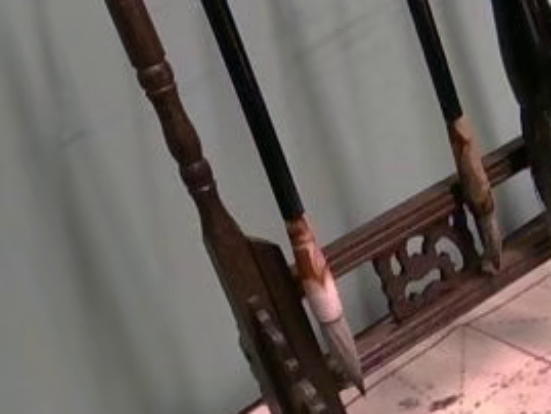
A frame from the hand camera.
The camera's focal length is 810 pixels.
What distance is pixel (x=320, y=273) from the camera at?
1) 0.160 m 2) 0.277 m 3) 0.054 m 4) 0.093 m
Answer:
2
What distance is pixel (x=474, y=173) from the camera at?
1) 0.306 m 2) 0.202 m
Answer:
1
What distance is pixel (x=486, y=394) from the camera at?
1) 0.172 m 2) 0.325 m
Answer:
2
